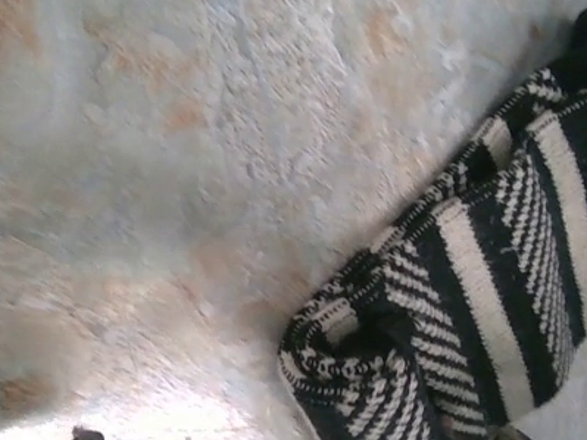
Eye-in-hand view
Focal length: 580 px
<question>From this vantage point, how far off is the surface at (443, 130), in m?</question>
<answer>0.149m.</answer>
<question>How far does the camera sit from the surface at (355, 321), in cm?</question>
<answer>13.1cm.</answer>
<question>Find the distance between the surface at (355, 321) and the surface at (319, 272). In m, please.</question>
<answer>0.014m.</answer>
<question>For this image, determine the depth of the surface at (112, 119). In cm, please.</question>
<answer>10.3cm.</answer>
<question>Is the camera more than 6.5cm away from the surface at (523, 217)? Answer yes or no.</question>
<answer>Yes.</answer>
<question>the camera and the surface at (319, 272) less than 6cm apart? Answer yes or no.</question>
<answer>No.</answer>
